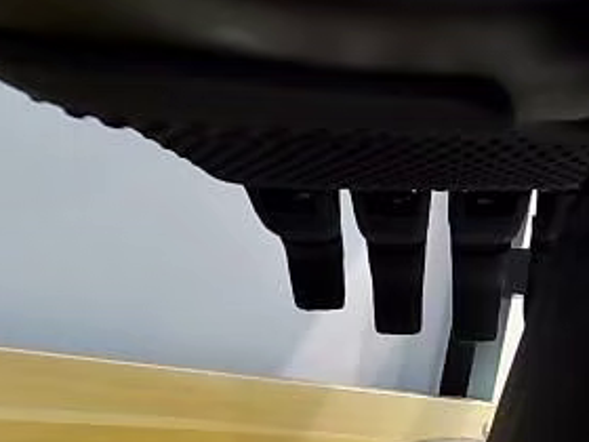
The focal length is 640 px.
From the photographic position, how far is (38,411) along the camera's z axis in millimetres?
249

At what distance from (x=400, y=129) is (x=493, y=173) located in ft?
0.085

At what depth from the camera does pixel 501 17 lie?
4.8 cm

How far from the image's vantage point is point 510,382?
65 mm

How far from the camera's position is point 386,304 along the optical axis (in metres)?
0.180

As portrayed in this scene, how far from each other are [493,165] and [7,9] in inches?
2.03

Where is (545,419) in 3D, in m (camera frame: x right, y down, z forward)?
(0.024, 0.019, 0.057)

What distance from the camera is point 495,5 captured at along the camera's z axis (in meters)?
0.047

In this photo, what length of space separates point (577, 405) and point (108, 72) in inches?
1.96

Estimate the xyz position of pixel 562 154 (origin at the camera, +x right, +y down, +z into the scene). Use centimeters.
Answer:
(3.1, -0.8, 7.3)

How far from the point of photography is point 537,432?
0.058 m

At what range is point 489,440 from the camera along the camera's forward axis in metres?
0.070

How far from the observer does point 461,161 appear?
0.081 meters

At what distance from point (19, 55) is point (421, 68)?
0.032 m

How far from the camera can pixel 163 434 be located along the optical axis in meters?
0.265

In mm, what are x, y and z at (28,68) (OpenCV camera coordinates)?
(-21, -12, 62)
